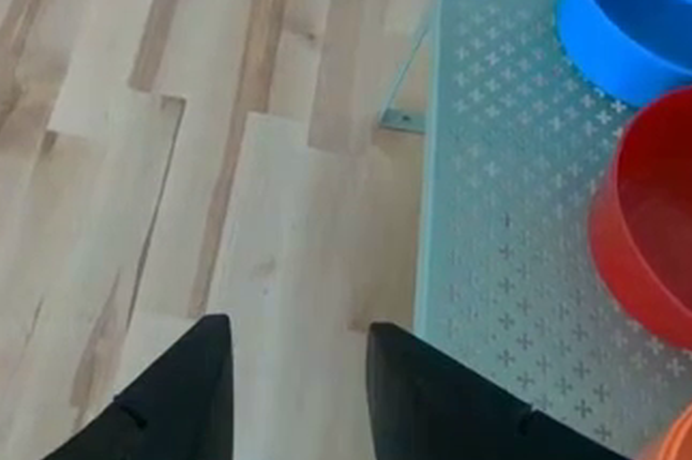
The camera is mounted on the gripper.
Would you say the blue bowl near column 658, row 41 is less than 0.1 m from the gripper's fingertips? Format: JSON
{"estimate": false}

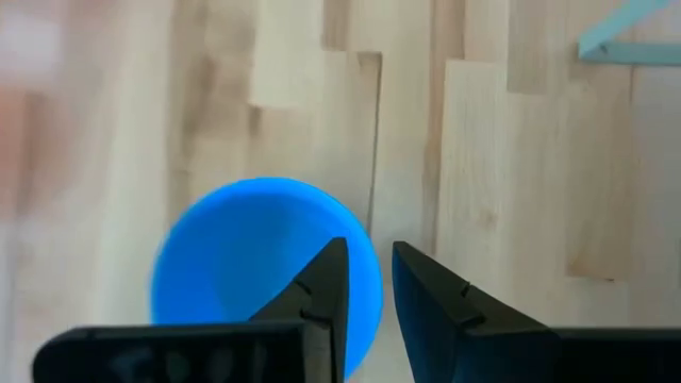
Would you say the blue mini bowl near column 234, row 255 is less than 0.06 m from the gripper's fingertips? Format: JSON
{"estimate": false}

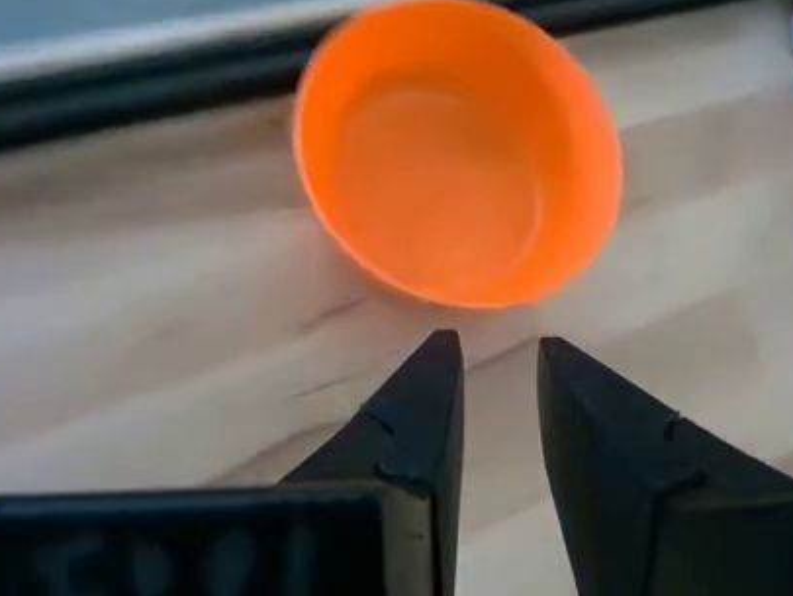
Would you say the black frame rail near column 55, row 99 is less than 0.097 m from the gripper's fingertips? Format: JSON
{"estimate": false}

